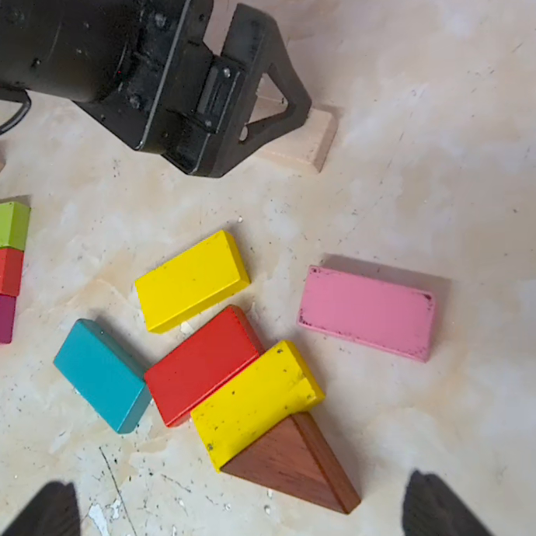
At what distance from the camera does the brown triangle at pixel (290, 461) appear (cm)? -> ~22.7 centimeters.
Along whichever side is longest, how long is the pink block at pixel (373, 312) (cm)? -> ~6.2 centimeters.
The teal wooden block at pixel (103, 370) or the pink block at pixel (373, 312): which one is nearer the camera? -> The pink block.
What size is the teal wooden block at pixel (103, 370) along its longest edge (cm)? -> ~6.3 centimeters.
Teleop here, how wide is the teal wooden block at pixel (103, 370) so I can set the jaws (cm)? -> ~3.5 centimeters.
